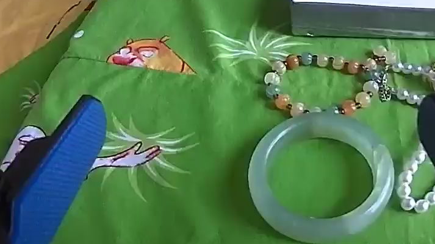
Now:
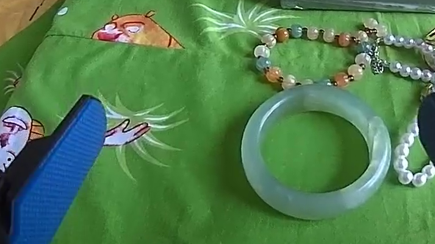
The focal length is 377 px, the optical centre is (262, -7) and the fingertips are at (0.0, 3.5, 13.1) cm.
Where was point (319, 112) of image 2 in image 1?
[327, 139]
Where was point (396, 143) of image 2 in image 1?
[400, 170]
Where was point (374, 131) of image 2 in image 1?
[378, 158]
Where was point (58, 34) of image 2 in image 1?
[74, 57]
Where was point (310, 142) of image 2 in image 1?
[317, 169]
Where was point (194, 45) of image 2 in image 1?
[207, 71]
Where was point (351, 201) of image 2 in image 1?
[354, 226]
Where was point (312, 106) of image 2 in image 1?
[320, 133]
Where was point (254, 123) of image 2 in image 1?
[262, 149]
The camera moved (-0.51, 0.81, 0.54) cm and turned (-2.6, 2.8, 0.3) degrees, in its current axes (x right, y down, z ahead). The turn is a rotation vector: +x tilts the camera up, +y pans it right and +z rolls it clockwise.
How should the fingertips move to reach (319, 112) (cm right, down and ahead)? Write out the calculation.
Same point in image 1: (327, 139)
Lens distortion: too large to triangulate
Depth: about 21.4 cm
Right of the camera: about 3.4 cm
Down from the camera: about 7.1 cm
From the fingertips = (right, down, depth) - fingertips = (3.4, 7.1, 21.4) - (0.0, 3.5, 13.1) = (3.4, 3.6, 8.3) cm
Would the fingertips close on that exact spot? no
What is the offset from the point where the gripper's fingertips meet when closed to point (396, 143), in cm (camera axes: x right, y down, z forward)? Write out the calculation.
Same point in image 1: (400, 170)
Lens distortion: too large to triangulate
Depth: about 19.3 cm
Right of the camera: about 7.6 cm
Down from the camera: about 8.5 cm
From the fingertips = (right, down, depth) - fingertips = (7.6, 8.5, 19.3) - (0.0, 3.5, 13.1) = (7.6, 5.0, 6.2) cm
Would the fingertips close on that exact spot? no
